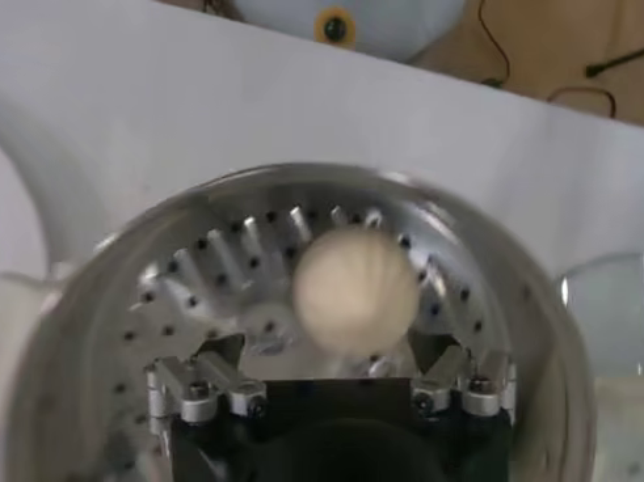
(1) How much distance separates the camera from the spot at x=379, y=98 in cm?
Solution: Around 40.8 centimetres
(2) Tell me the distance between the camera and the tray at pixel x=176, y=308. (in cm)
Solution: Around 26.8 centimetres
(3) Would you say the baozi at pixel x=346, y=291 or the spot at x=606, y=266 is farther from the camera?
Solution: The spot at x=606, y=266
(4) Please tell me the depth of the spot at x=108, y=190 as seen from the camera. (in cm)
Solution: Around 39.2 centimetres
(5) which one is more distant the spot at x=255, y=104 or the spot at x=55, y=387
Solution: The spot at x=255, y=104
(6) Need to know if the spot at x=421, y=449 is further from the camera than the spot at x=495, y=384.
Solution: Nope
